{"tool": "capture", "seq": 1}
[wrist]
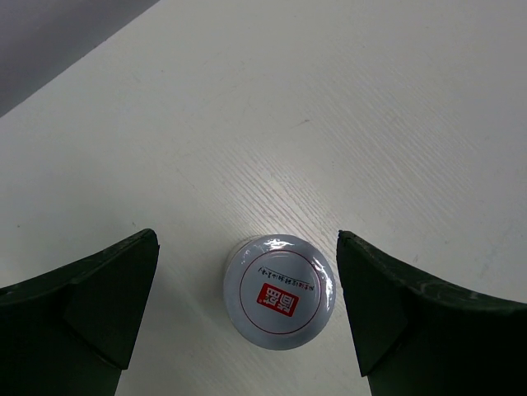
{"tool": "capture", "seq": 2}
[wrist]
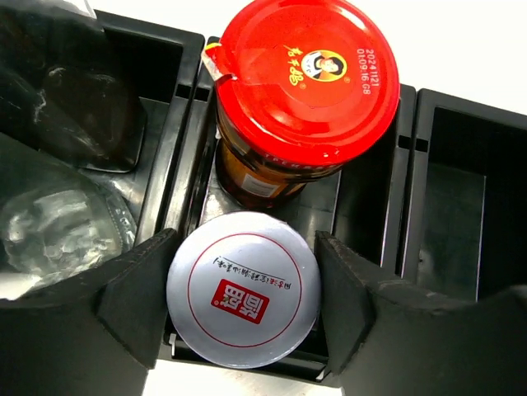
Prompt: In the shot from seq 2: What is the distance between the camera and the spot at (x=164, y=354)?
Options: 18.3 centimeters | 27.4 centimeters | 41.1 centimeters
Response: 18.3 centimeters

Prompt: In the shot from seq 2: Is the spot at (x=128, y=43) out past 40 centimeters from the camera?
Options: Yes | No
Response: No

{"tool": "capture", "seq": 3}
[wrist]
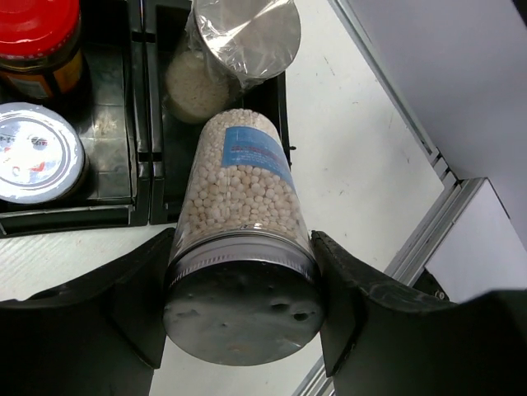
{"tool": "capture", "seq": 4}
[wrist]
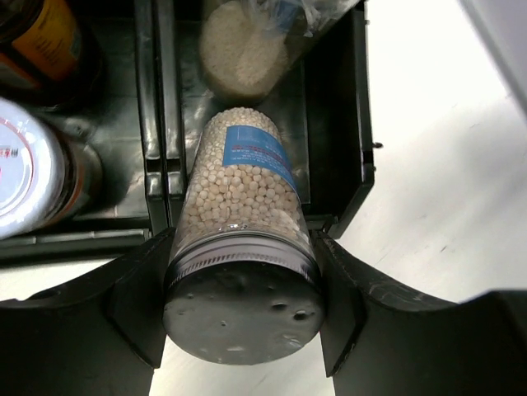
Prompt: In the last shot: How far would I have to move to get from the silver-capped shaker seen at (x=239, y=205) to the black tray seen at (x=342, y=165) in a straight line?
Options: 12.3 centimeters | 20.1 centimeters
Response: 12.3 centimeters

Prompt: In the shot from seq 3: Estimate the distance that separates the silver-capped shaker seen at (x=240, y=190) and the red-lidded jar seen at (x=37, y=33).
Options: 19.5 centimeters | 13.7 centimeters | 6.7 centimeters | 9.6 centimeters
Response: 13.7 centimeters

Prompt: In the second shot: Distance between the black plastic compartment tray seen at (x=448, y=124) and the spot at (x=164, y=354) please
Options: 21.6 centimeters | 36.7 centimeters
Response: 21.6 centimeters

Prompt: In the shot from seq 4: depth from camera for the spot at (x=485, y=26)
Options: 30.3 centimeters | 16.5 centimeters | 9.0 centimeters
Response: 30.3 centimeters

